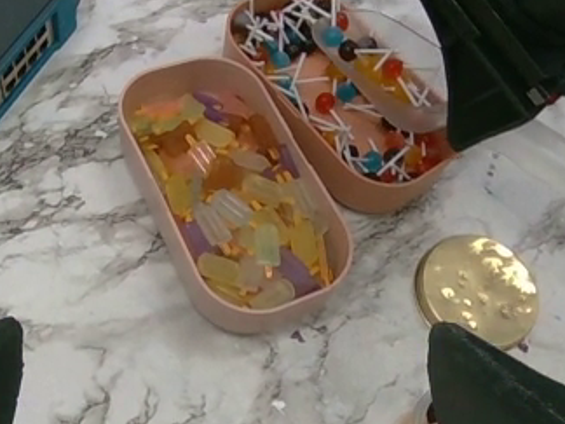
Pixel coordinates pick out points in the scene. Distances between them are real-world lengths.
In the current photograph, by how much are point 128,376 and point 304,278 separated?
4.72 inches

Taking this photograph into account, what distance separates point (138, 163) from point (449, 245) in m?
0.215

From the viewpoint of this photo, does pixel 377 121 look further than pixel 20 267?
Yes

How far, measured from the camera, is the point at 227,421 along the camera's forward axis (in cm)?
39.0

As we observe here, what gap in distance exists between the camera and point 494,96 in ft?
1.264

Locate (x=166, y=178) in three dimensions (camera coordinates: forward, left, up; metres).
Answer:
(0.437, 0.074, 0.021)

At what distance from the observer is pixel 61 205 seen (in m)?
0.442

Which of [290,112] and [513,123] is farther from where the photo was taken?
[290,112]

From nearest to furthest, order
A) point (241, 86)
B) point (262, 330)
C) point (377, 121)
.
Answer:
1. point (262, 330)
2. point (241, 86)
3. point (377, 121)

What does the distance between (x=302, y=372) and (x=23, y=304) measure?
0.570 feet

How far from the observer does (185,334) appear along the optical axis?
413mm

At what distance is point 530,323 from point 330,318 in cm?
13.4

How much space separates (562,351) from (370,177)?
17.4 cm

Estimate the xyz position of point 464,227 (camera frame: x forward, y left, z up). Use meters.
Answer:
(0.497, -0.130, -0.012)

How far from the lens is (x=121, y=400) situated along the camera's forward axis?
15.11 inches

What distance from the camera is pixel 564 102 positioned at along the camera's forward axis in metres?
0.584

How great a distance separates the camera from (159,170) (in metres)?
0.439

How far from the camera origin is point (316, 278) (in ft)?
1.378

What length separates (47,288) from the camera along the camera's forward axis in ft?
1.345

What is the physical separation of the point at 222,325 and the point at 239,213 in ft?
0.230

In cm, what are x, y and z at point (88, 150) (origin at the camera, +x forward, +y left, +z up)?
(46.7, 13.4, 4.2)

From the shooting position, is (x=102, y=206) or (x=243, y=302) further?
(x=102, y=206)

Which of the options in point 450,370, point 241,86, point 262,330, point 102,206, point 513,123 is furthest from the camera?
point 241,86
